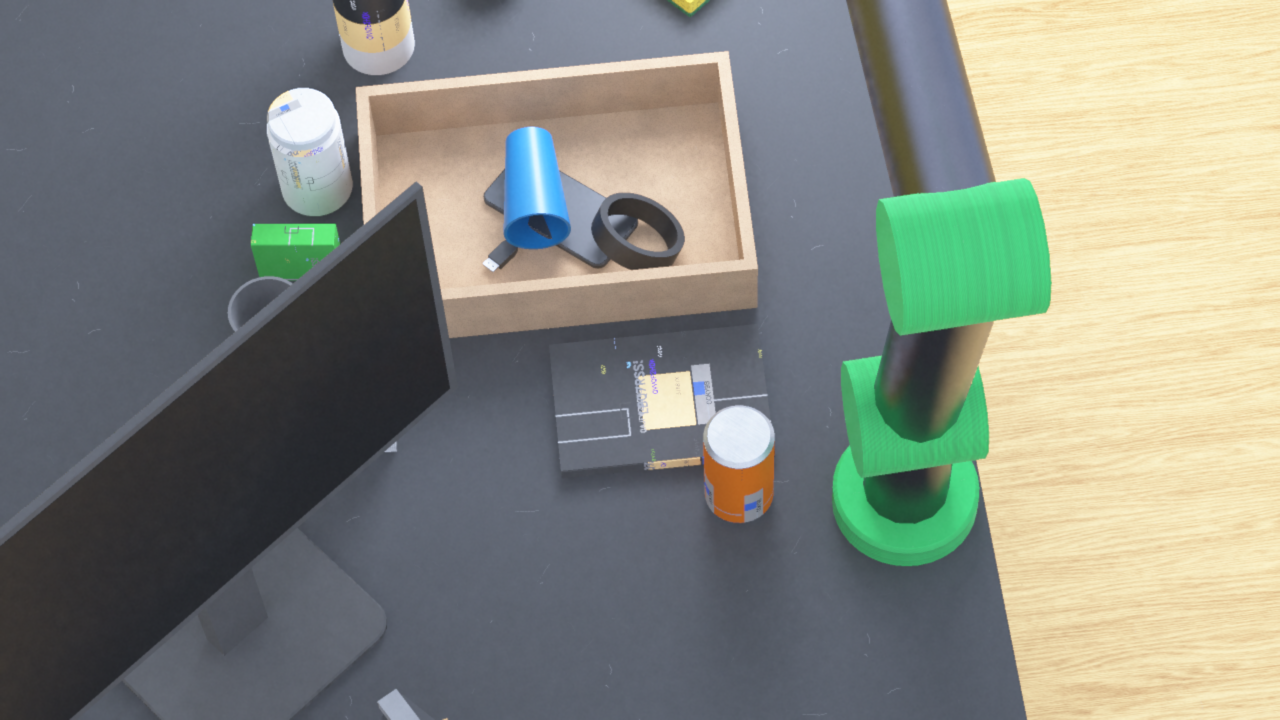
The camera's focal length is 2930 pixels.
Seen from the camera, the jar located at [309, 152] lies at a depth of 2.89 m.
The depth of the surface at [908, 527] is 2.76 m.
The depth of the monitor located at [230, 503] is 2.53 m.
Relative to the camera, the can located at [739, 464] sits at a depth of 2.70 m.
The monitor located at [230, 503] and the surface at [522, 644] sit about 0.36 m from each other.
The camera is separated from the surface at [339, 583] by 2.77 m.
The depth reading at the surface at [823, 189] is 2.98 m.
